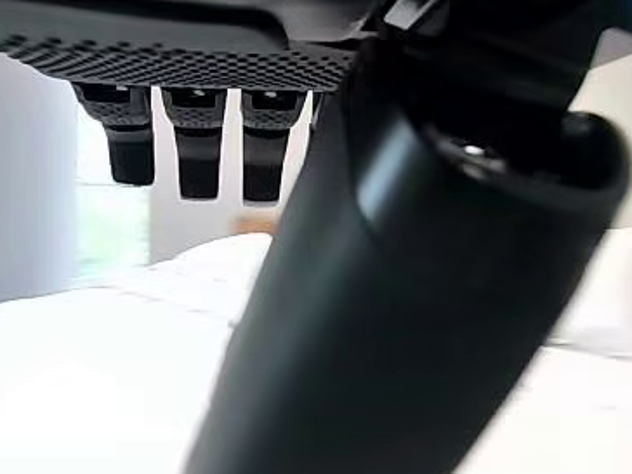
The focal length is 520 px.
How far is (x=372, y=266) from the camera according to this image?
6.7 cm

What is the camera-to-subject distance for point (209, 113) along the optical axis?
0.139m

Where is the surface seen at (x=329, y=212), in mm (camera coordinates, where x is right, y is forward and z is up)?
(2, 69, 3)

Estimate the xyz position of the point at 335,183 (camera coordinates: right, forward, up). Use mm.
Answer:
(2, 68, 7)

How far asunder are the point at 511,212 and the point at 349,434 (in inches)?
1.53

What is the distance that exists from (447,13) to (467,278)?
1.25 inches

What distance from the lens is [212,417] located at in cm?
9.4

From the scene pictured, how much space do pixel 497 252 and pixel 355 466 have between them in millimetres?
38

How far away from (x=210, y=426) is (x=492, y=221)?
0.195 feet

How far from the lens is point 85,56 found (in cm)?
7.6

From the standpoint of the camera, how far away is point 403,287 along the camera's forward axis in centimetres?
6.8

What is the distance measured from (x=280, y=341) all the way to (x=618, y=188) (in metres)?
0.047

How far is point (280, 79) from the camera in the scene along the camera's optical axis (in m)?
0.089

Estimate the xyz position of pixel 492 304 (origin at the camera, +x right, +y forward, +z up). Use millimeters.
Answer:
(21, 69, -8)

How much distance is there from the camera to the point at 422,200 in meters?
0.063

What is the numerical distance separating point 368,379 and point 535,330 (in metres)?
0.022

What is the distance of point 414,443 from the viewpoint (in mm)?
79

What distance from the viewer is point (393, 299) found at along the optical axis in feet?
0.228
